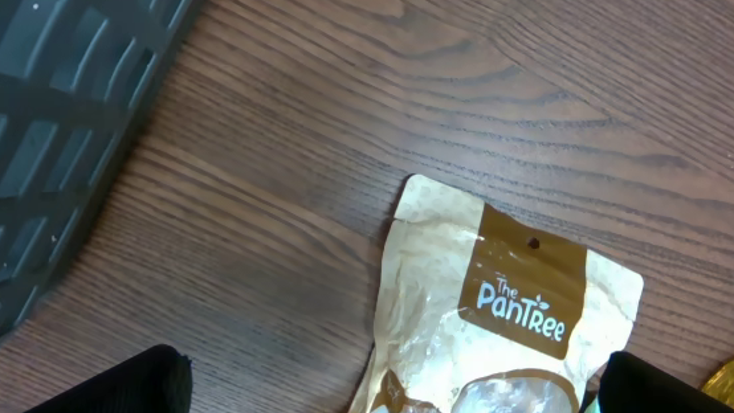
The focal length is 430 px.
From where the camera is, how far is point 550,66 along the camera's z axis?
236 mm

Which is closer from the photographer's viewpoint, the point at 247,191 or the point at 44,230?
the point at 44,230

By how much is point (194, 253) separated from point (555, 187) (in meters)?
0.203

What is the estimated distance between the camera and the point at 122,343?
0.234m

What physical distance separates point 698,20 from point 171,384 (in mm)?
310

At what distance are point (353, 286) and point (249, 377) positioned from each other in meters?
0.076

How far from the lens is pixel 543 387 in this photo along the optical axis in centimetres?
21.6

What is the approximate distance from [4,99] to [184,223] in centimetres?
11.7

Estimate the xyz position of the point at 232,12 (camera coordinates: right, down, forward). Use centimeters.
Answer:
(-6.9, -10.0, 22.8)

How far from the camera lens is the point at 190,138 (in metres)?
0.230

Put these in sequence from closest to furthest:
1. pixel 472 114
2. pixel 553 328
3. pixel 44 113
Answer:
pixel 44 113, pixel 553 328, pixel 472 114

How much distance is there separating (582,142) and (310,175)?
0.154 meters

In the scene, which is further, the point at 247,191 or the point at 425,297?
the point at 247,191

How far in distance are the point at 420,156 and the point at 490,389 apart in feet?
0.417

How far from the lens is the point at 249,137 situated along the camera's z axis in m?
0.231

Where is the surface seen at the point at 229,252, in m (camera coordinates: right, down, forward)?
(-0.073, 0.025, 0.234)

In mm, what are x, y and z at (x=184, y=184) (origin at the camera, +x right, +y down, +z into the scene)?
(-95, -11, 231)

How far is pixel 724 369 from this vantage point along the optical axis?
24.9cm

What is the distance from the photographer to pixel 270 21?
0.750ft

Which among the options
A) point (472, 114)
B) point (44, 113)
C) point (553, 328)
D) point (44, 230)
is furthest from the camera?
point (472, 114)

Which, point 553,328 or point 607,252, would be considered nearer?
point 553,328

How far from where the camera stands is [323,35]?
0.230m

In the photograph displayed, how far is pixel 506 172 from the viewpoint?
0.780 ft
